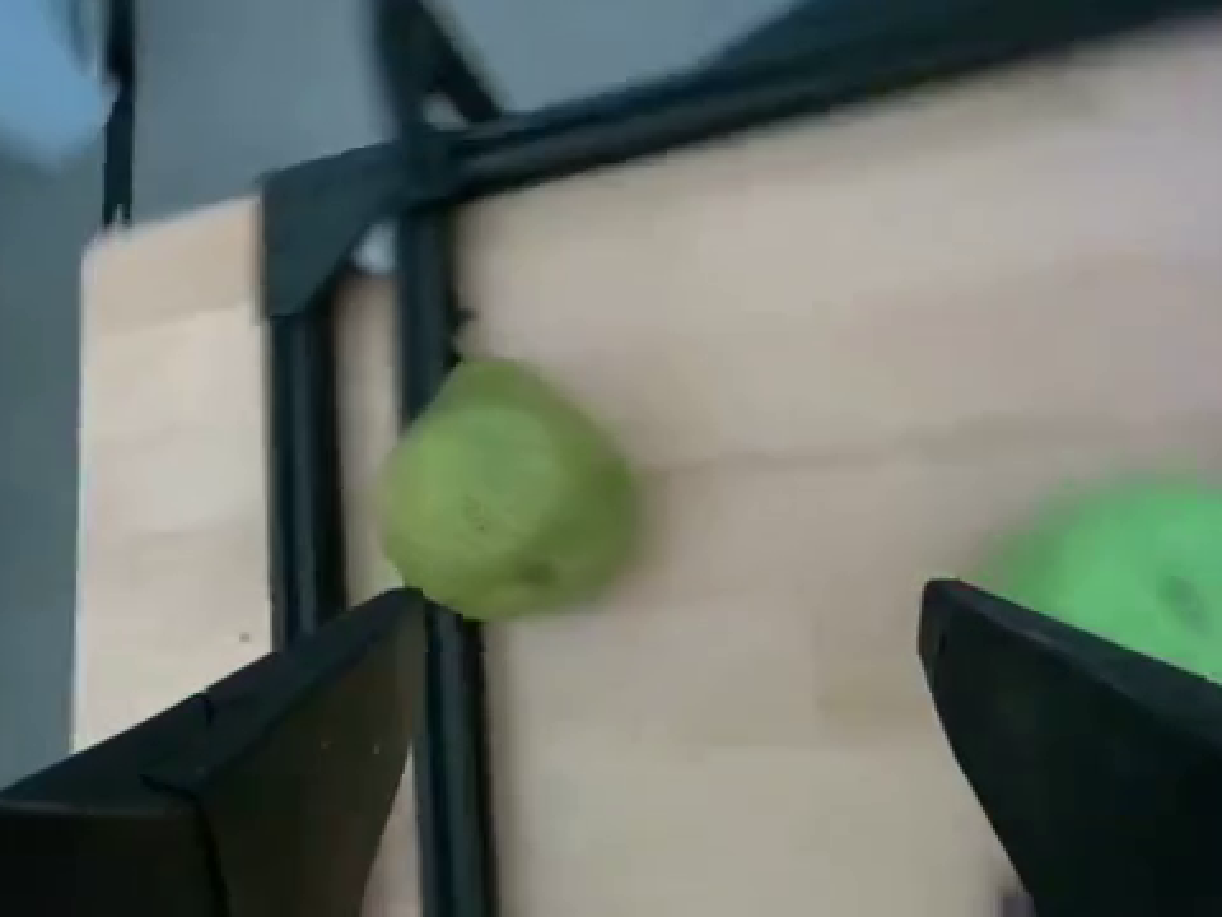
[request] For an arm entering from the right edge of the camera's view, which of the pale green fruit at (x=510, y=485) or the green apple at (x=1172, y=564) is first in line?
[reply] the green apple
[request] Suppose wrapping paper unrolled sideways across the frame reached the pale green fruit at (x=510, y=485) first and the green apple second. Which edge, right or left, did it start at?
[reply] left
